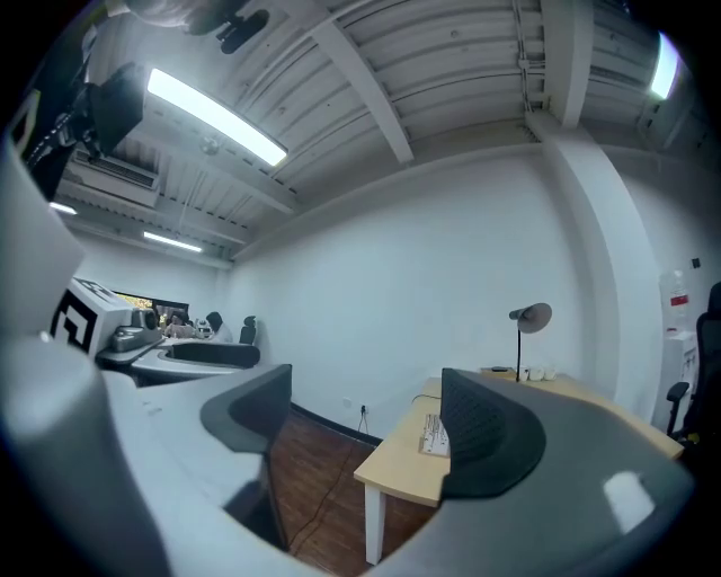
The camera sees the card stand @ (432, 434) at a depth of 0.45 m.
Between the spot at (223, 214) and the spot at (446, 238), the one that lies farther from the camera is the spot at (223, 214).
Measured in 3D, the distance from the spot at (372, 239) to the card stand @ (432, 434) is 1.56 m.
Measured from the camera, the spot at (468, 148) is 1.13 m away.
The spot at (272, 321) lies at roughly 2.51 m from the camera.
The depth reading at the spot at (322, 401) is 1.71 m.
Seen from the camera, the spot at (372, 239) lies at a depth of 1.67 m.
